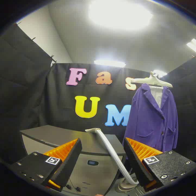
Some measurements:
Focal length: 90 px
- Is pixel column 73, row 69 nearer than 1 m to the camera or not? Reply YES or NO.
- NO
- Give the depth of the purple jacket seen at column 153, row 119 relative to the camera. I need it in m. A rough figure will do. Reply in plain English.
- Looks like 0.50 m.
- Ranking the grey cabinet seen at column 56, row 136 and pixel column 174, row 71 by distance from the camera, which comes out farther? Reply in plain English.
- I'd go with pixel column 174, row 71.
- How far apart are the purple jacket seen at column 153, row 119 and the grey cabinet seen at column 56, row 136 in real space, point to point (m)? A rough figure will do. Reply in plain English.
- I get 0.61 m.
- How far back from the lens is pixel column 98, row 65 (m)? A rough figure will do. Reply in plain English.
- It's roughly 1.34 m from the lens.
- please estimate depth for pixel column 150, row 158
I need it in m. A rough figure will do. Reply in plain English.
- That's 0.06 m.
- how far is pixel column 174, row 71 from pixel column 73, row 69 in real life
I need it in m. A rough figure will do. Reply in plain English.
- About 1.54 m.
